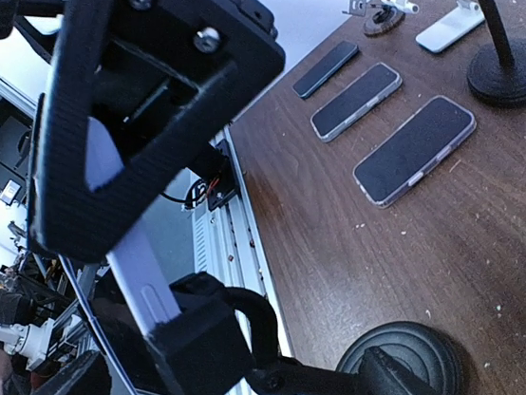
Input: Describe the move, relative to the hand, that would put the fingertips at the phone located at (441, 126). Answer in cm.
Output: right: 22.9 centimeters, up: 4.2 centimeters, forward: 23.5 centimeters
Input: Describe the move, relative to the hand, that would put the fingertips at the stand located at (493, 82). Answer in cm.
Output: right: 28.7 centimeters, up: 10.2 centimeters, forward: 21.8 centimeters
